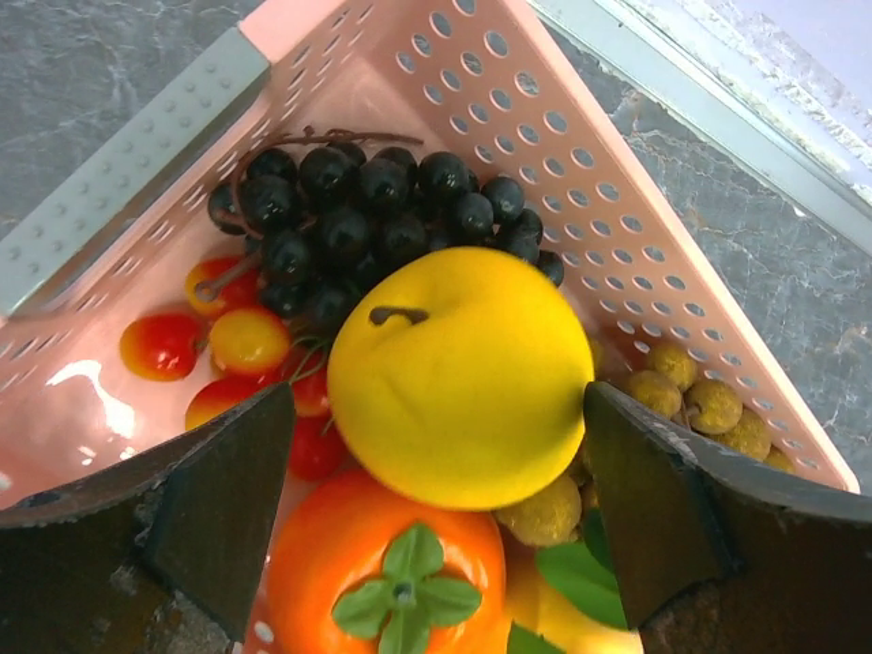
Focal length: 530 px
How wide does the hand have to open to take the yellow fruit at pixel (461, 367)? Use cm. roughly 8 cm
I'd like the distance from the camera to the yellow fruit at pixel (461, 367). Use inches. About 5 in.
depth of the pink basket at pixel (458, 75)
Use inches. Around 7 in.
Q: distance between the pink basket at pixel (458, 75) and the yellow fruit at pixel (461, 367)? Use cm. Roughly 11 cm.
